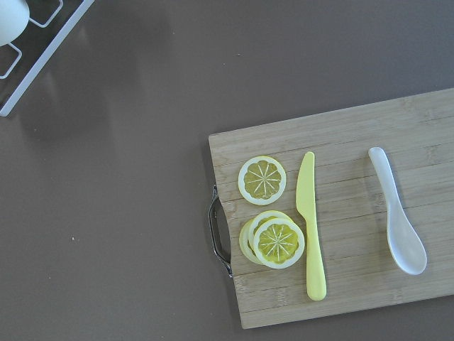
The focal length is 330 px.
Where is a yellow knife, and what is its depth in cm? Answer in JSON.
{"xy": [316, 283], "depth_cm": 38.4}
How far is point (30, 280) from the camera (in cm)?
42.6
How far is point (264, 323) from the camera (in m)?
0.391
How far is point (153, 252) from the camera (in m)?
0.418
